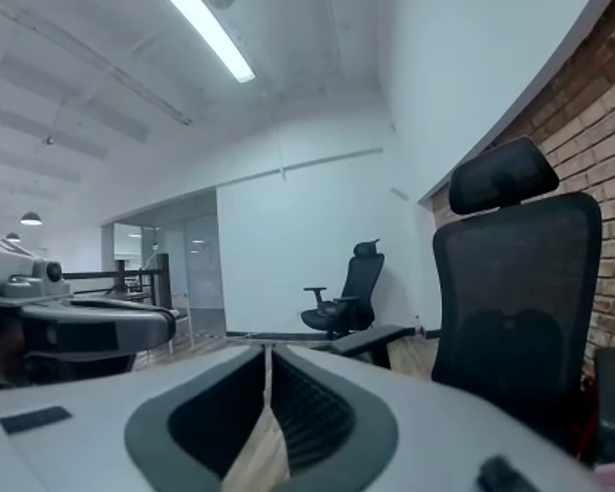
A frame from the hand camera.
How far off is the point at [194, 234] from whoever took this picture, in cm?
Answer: 393.3 cm.
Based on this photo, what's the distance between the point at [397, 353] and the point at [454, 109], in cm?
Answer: 203.7 cm.
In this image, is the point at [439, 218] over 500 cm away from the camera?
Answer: No.
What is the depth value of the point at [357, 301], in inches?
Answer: 70.9 in.
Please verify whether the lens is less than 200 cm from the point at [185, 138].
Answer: No.
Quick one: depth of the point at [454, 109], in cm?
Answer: 110.3 cm.
